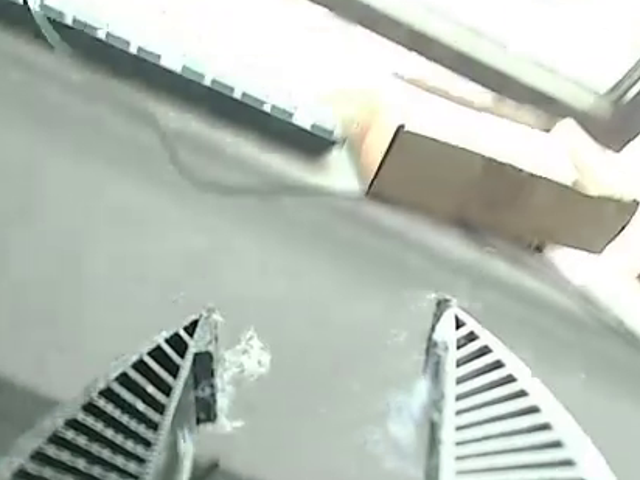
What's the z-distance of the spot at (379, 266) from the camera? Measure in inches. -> Roughly 20in from the viewpoint.
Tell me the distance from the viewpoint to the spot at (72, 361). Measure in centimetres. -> I'd estimate 57cm.
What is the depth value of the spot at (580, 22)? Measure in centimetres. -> 81cm.
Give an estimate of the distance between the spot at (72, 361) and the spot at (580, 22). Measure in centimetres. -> 65cm or so.
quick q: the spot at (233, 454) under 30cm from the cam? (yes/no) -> no
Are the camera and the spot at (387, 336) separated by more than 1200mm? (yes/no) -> no
